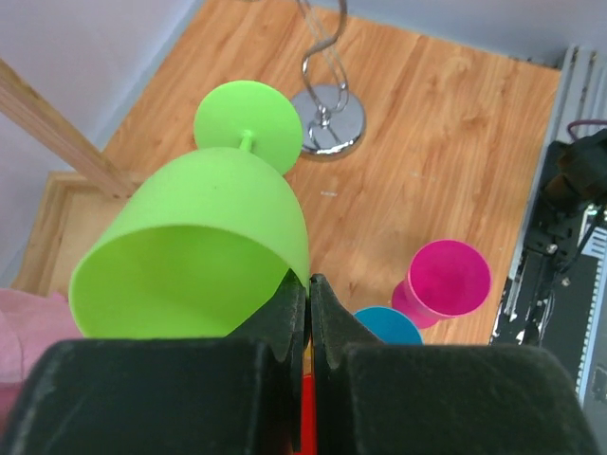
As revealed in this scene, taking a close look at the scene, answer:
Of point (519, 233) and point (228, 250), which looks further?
point (519, 233)

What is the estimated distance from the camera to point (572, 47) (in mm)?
673

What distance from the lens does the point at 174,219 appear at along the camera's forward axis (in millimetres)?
107

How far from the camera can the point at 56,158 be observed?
62.3 centimetres

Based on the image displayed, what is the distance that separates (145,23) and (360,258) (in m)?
0.598

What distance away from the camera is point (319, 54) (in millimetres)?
704

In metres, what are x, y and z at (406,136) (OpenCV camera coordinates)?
(0.166, -0.162, 0.632)

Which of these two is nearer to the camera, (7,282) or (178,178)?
(178,178)

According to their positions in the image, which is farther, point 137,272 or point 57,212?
point 57,212

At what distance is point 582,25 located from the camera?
63.4 centimetres

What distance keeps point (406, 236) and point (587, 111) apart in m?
0.395

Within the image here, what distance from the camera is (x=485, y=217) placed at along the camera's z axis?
1.884ft

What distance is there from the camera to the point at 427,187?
598 mm

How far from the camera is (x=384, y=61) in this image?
68.9 centimetres

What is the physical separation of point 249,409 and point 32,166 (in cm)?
71.7

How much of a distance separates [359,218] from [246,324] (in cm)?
50.9

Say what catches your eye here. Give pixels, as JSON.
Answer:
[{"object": "green wine glass", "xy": [205, 203]}]

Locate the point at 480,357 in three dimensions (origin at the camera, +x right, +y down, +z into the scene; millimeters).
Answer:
(15, 12, 33)
